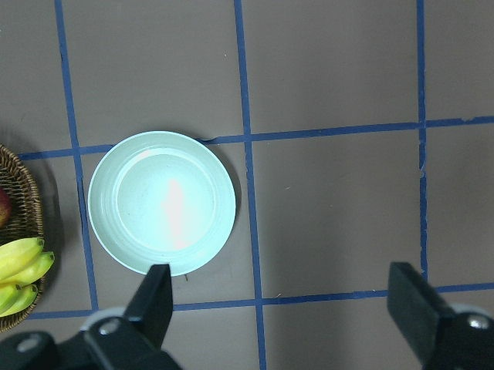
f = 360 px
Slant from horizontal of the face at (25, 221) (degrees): 19°
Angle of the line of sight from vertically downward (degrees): 7°
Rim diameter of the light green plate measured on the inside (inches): 7.3 inches
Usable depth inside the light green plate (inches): 0.7 inches
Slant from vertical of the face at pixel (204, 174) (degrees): 73°
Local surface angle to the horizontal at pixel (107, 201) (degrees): 23°
